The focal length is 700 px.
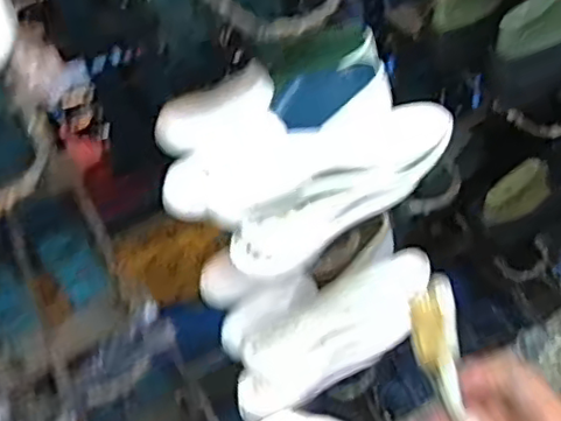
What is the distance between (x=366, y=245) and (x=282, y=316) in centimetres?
14.5

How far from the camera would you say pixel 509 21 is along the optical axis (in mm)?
661

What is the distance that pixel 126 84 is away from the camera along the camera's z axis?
149.3 centimetres

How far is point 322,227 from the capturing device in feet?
2.093

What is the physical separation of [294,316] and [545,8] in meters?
0.447

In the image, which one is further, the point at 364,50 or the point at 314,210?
the point at 364,50

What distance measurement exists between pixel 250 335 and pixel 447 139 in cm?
31.3

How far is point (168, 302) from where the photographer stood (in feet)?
3.014

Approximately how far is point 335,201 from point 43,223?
0.407 metres

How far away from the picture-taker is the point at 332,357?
796 millimetres

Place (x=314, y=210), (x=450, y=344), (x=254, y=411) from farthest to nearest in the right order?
1. (x=254, y=411)
2. (x=314, y=210)
3. (x=450, y=344)

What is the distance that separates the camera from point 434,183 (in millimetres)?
696

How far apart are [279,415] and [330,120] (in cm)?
35.8

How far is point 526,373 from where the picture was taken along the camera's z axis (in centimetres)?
41.0

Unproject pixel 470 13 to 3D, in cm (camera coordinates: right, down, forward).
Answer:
(21.6, -22.6, 76.1)

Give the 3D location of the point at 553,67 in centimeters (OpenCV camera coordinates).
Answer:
(29.1, -15.3, 69.8)

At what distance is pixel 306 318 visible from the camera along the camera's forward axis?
32.97 inches

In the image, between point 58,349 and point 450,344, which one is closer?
point 450,344

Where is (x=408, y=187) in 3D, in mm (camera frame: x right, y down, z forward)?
(122, -22, 654)

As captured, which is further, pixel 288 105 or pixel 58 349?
pixel 58 349

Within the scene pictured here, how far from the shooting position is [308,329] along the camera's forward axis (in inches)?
32.50

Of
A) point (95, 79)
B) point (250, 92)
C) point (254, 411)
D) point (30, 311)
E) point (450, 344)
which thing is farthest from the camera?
point (95, 79)

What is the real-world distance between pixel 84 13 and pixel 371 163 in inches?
35.62
